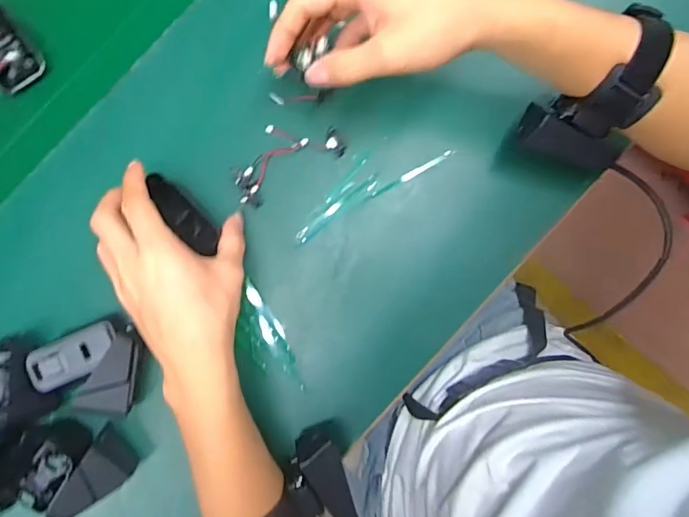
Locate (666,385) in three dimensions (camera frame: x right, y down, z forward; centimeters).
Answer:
(70.0, 27.6, 107.2)

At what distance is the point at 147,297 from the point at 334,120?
20.2cm

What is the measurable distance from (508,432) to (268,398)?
0.641 ft

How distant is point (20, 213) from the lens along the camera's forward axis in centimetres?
40.9

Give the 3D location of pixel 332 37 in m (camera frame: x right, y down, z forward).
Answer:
(-0.009, -0.161, 0.359)

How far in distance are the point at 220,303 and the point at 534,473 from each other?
0.26 metres

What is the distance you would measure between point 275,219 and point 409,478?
288 millimetres

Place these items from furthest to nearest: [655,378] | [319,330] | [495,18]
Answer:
[655,378]
[319,330]
[495,18]

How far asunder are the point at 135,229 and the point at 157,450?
0.633 feet

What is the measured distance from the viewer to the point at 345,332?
40.7 centimetres

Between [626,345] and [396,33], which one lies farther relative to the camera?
[626,345]

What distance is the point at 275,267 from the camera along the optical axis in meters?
0.41

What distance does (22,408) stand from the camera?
36.3 centimetres

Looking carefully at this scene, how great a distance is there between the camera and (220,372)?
0.33 m

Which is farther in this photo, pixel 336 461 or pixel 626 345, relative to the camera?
pixel 626 345

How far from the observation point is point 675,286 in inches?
41.22

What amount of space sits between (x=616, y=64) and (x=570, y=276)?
3.361 ft

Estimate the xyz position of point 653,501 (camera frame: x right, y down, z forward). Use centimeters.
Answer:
(16.1, 12.6, 25.7)

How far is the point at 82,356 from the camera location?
1.251ft

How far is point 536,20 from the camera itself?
0.29 metres

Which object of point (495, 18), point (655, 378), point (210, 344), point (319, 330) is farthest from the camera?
point (655, 378)

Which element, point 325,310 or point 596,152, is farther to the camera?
point 325,310

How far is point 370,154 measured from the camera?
408mm
